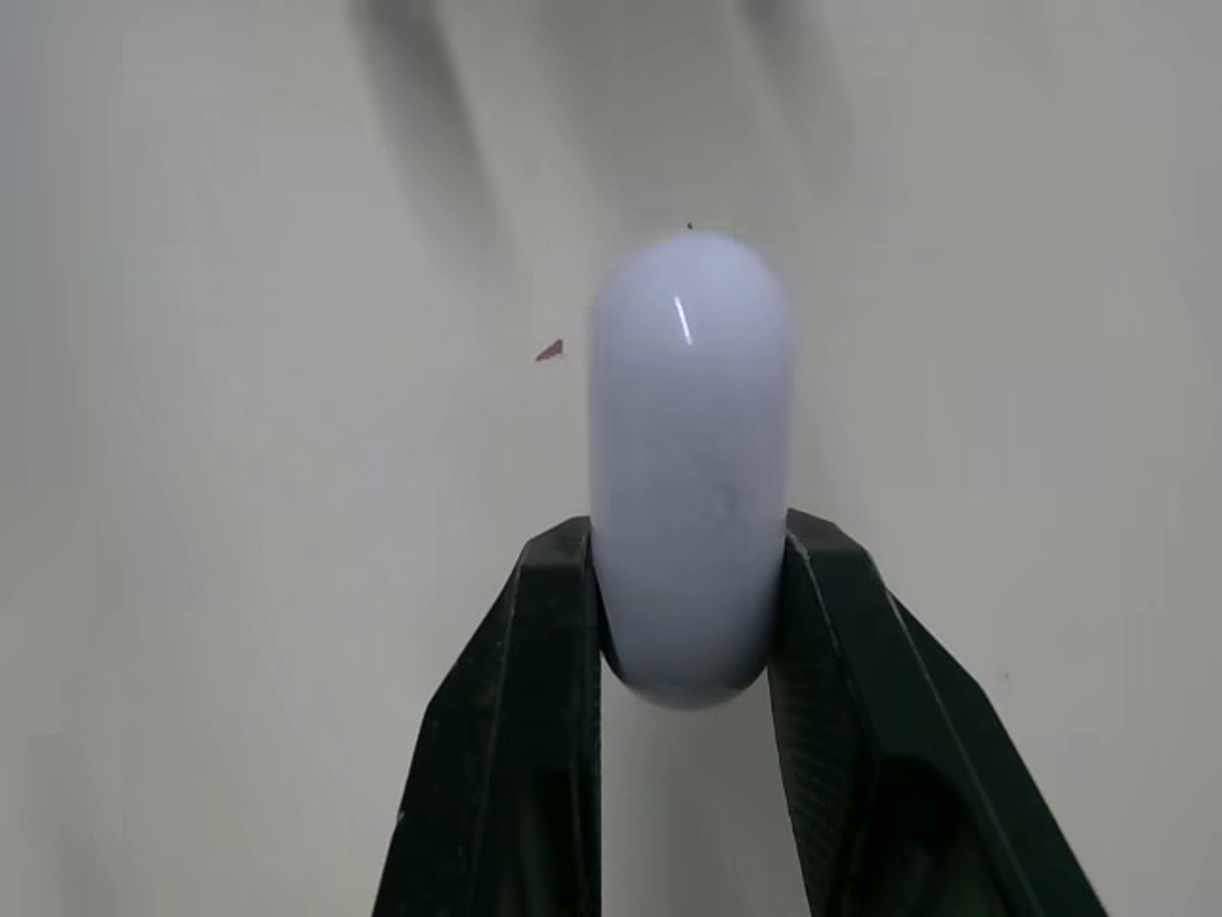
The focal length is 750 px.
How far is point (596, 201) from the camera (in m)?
0.165
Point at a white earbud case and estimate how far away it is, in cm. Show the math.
Pixel: (688, 442)
Edges: (590, 469), (787, 469)
Size in the image = 787 - 590 = 197 px
Physical size ≈ 2.0 cm
Distance = focal length * physical size / size in the image = 750 * 2.0 / 197 = 7.6 cm
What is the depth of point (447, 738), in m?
0.064
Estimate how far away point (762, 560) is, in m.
0.076
